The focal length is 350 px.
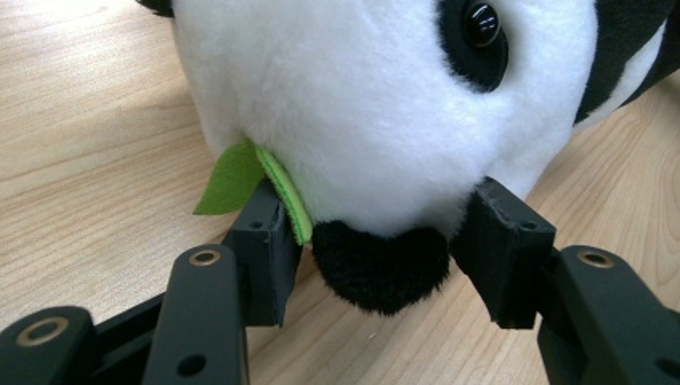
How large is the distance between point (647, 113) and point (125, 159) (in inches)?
14.80

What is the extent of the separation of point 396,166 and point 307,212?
25mm

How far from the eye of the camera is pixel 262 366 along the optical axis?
0.111m

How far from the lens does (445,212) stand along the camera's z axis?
3.31 inches

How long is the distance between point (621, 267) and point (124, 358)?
90 mm

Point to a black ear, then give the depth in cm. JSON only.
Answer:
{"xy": [382, 268], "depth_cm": 9.2}

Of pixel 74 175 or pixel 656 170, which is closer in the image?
pixel 74 175

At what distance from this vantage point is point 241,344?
0.167ft

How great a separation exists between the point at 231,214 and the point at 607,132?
0.888 feet

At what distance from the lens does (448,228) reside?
8.8 centimetres

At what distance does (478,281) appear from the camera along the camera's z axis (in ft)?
0.274

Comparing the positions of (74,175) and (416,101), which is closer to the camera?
(416,101)

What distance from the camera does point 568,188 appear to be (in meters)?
0.206

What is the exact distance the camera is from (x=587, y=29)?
89 millimetres

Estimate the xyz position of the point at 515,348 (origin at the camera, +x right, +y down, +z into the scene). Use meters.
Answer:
(0.072, 0.064, 0.143)

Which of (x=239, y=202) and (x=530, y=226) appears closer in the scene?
(x=530, y=226)

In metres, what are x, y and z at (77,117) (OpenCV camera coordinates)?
(-0.100, -0.029, 0.131)

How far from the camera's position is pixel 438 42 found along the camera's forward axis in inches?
3.11
